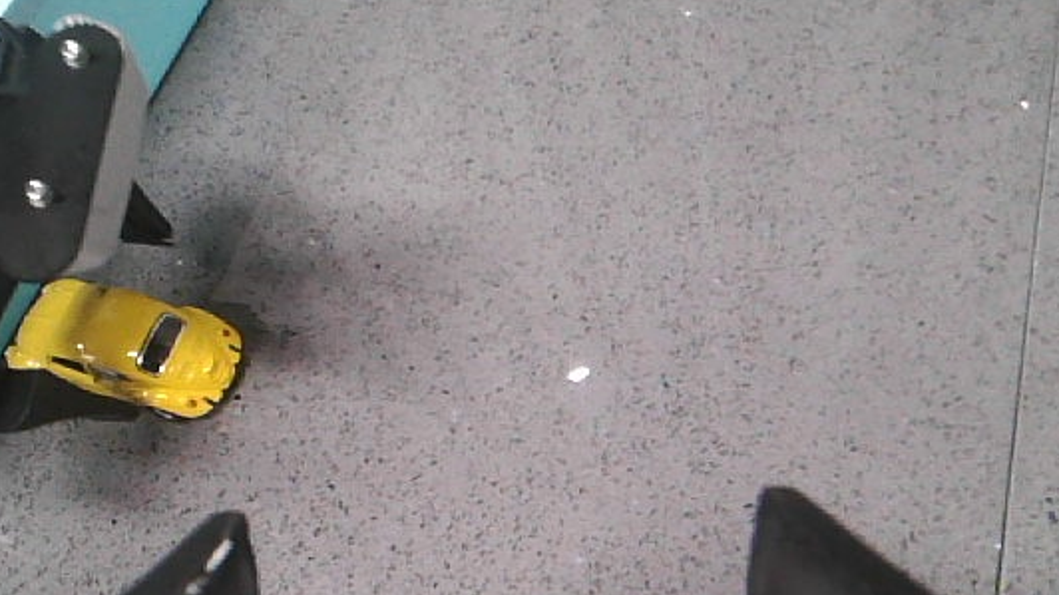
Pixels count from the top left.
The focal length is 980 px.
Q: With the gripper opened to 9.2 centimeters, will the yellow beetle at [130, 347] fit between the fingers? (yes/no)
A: yes
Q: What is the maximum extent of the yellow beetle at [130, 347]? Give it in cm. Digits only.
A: 9.7
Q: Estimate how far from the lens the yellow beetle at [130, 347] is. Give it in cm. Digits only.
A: 39.5
